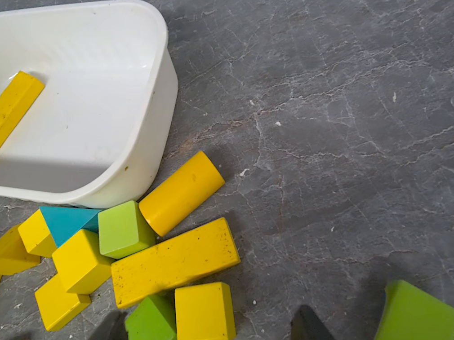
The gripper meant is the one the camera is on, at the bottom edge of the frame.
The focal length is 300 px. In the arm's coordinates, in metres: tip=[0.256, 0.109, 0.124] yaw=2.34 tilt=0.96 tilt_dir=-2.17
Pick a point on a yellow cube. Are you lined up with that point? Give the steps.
Yellow cube: at (204, 324)
Going straight down, the gripper lands at: (254, 330)
Gap right in the picture ≈ -0.025 m
Gap up in the picture ≈ 0.002 m
Picture right, in the arm's axes = (cos(yaw), sin(yaw)) = (cos(2.34), sin(2.34)) = (-0.696, 0.718)
Picture up, in the arm's axes = (-sin(yaw), cos(yaw)) = (-0.718, -0.696)
Move = gap right * picture right + gap up * picture up = -0.025 * (-0.696, 0.718) + 0.002 * (-0.718, -0.696) = (0.016, -0.019) m
New position = tip + move = (0.256, 0.109) + (0.016, -0.019) = (0.272, 0.090) m
Length of the move = sqrt(0.016^2 + (-0.019)^2) = 0.025 m
Lined up (within 0.02 m)? 0.025 >= 0.02, so no
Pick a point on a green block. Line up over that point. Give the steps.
Green block: at (150, 336)
Going straight down, the gripper lands at: (254, 330)
Gap right in the picture ≈ -0.059 m
Gap up in the picture ≈ -0.003 m
Picture right, in the arm's axes = (cos(yaw), sin(yaw)) = (cos(2.34), sin(2.34)) = (-0.696, 0.718)
Picture up, in the arm's axes = (-sin(yaw), cos(yaw)) = (-0.718, -0.696)
Move = gap right * picture right + gap up * picture up = -0.059 * (-0.696, 0.718) + (-0.003) * (-0.718, -0.696) = (0.043, -0.040) m
New position = tip + move = (0.256, 0.109) + (0.043, -0.040) = (0.299, 0.069) m
Length of the move = sqrt(0.043^2 + (-0.040)^2) = 0.059 m
Lined up before the move (within 0.02 m)? 0.059 >= 0.02, so no
